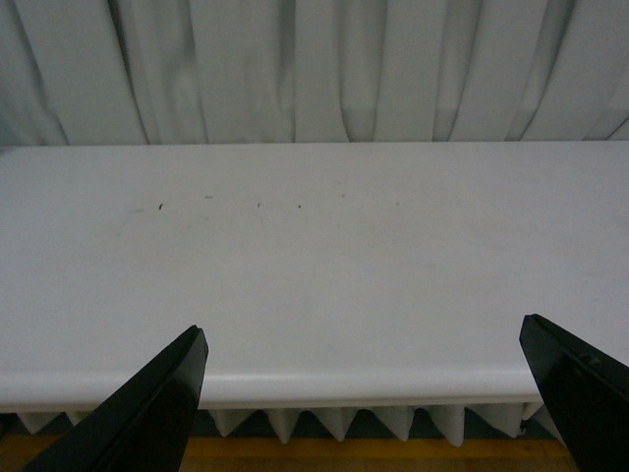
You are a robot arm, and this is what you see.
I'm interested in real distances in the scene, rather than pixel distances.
How far would I have to move to get from point (246, 240) to point (147, 419) in a straight line? around 15.6 inches
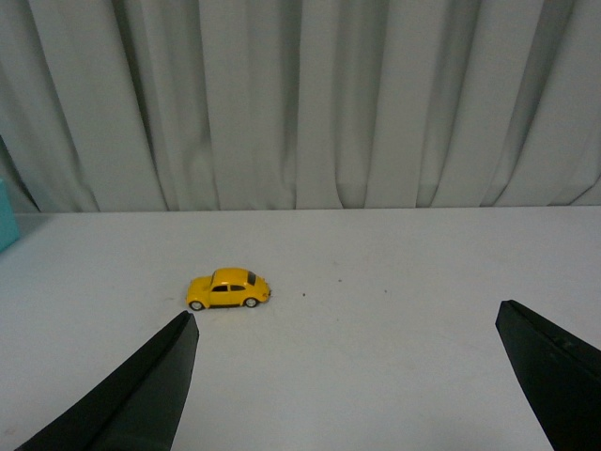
How far would I have to move to get from point (31, 121) to point (394, 307) in a straight line? around 24.3 inches
